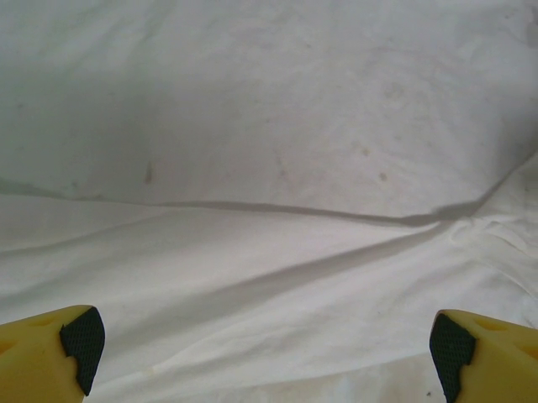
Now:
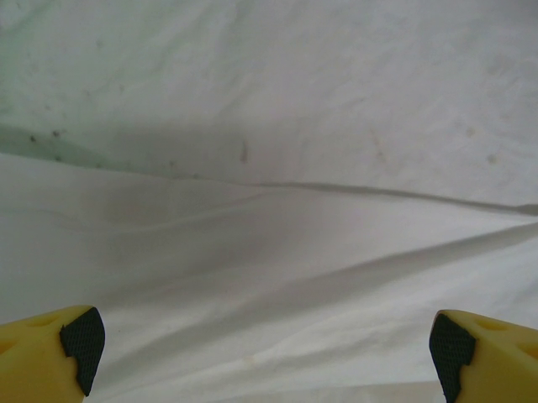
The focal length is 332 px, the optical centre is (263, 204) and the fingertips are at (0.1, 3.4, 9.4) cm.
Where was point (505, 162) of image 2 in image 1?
[394, 179]
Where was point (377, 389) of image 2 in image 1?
[271, 387]
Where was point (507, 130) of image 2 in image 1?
[398, 150]
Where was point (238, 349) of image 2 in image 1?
[137, 363]
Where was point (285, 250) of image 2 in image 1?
[184, 267]
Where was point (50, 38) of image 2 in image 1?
out of view
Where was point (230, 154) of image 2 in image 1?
[135, 175]
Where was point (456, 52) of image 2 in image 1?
[357, 77]
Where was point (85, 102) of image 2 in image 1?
out of view
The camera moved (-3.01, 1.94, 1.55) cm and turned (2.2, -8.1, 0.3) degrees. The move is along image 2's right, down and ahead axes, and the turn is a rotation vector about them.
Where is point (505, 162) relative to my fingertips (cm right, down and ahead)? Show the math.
In image 1: (394, 179)
Lens distortion: small
With the camera's turn undone = (394, 179) rotated by (-2.2, 8.1, -0.3) degrees = (451, 190)
Shift in x = 451 - 505 = -54 px
Pixels from centre = 451 - 263 = 188 px
Depth = (focal length · move right - pixels from centre · move ahead) / shift = (332 · (-3.01) - 188 · 1.55) / (-54) = (-999.32 - 291.4) / (-54) = -1290.72 / (-54) = 23.9 cm
Right of the camera ≈ 17.7 cm
Down from the camera ≈ -3.1 cm
From the fingertips = (right, down, depth) - fingertips = (17.7, -3.1, 23.9) - (0.1, 3.4, 9.4) = (17.6, -6.5, 14.5) cm
Would closing now pinch that exact spot? no
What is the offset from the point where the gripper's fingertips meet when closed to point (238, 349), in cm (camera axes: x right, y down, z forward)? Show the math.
In image 1: (137, 363)
Lens distortion: small
With the camera's turn undone = (137, 363) rotated by (-2.2, 8.1, -0.3) degrees = (187, 372)
Shift in x = 187 - 238 = -51 px
Pixels from centre = 187 - 263 = -76 px
Depth = (focal length · move right - pixels from centre · move ahead) / shift = (332 · (-3.01) - (-76) · 1.55) / (-51) = (-999.32 - (-117.8)) / (-51) = -881.52 / (-51) = 17.3 cm
Right of the camera = (x - centre x) · depth / focal length = (238 - 263) · 17.3 / 332 = -1.3 cm
Down from the camera = (y - centre y) · depth / focal length = (349 - 204) · 17.3 / 332 = 7.6 cm
From the fingertips = (right, down, depth) - fingertips = (-1.3, 7.6, 17.3) - (0.1, 3.4, 9.4) = (-1.4, 4.2, 7.9) cm
Would closing now pinch that exact spot? no
